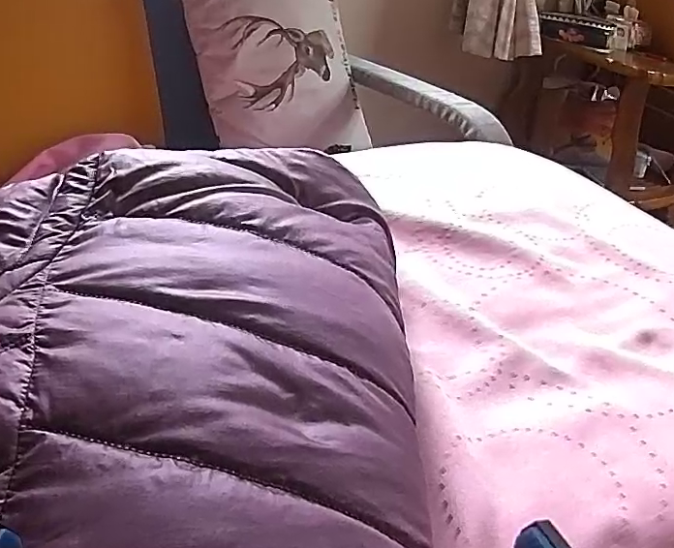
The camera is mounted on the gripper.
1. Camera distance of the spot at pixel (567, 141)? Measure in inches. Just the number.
71.0
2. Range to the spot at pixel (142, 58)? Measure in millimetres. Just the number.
988
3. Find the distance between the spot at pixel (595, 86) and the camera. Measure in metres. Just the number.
1.685
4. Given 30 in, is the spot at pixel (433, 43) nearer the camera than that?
No.
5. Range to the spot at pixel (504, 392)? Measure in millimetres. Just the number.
351
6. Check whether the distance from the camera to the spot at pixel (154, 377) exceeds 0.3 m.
No.
